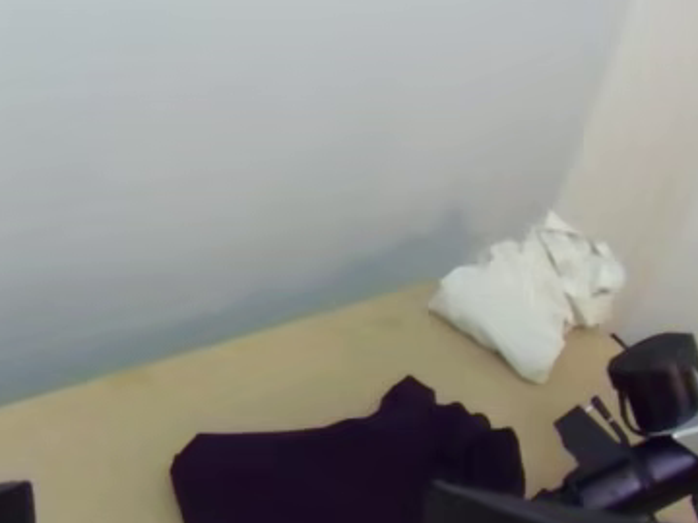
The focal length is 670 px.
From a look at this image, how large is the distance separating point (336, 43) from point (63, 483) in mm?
523

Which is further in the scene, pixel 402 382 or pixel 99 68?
pixel 402 382

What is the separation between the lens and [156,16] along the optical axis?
555mm

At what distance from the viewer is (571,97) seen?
1089mm

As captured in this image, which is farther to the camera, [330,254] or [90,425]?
[330,254]

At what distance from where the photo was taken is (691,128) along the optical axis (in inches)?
61.29

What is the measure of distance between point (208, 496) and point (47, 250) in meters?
0.305

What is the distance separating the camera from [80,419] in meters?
0.535

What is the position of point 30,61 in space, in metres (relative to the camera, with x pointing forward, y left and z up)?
(0.500, 0.260, 0.176)

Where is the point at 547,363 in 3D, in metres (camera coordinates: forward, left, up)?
(0.738, -0.230, -0.111)

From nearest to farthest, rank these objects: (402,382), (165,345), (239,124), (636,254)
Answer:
(402,382) → (239,124) → (165,345) → (636,254)

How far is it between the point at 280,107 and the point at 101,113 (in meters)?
0.204

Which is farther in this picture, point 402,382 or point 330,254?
point 330,254

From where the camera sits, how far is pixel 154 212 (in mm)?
679

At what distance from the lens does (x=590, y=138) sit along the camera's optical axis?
121.2 centimetres

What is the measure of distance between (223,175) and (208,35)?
16.3 centimetres

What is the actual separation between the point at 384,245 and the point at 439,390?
0.322m

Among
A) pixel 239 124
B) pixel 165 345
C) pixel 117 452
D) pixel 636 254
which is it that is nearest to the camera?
pixel 117 452

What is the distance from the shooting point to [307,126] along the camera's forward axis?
0.750 m

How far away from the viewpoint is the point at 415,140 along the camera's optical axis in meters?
0.888

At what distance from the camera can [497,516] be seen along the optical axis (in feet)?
0.283

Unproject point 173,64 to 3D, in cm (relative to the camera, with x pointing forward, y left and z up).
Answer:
(59.7, 15.9, 18.8)

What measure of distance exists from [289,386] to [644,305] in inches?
70.25
